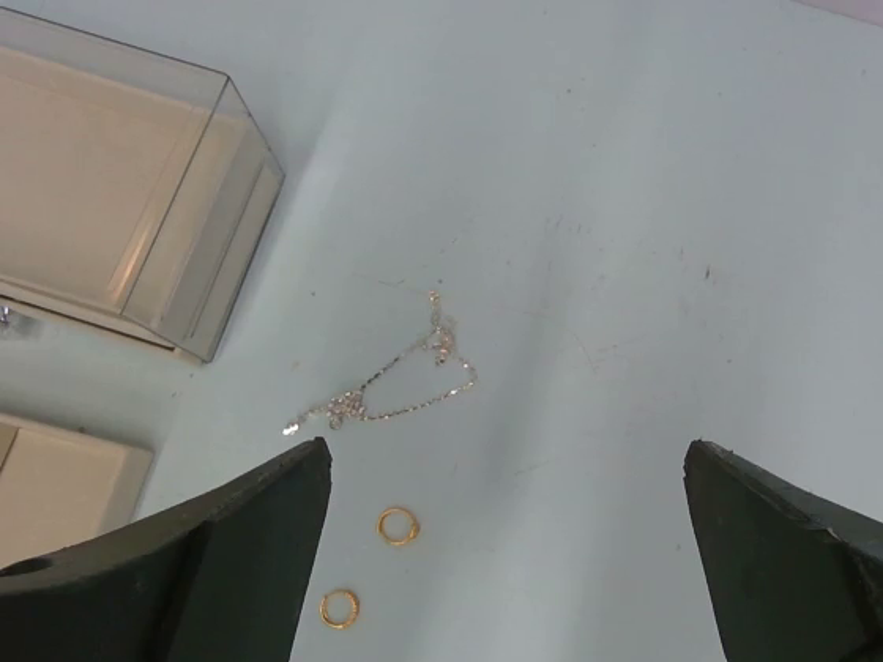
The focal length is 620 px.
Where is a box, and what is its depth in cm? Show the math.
Pixel: (142, 177)
Opposite edges: (79, 322), (152, 54)
Span in the image = √((152 - 79)² + (322 - 54)²) = 278 px
True span ≈ 14.9 cm
Distance = focal length × true span / span in the image = 620 × 14.9 / 278 = 33.2 cm
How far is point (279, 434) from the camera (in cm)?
37.6
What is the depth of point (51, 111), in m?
0.367
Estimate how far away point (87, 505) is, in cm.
35.8
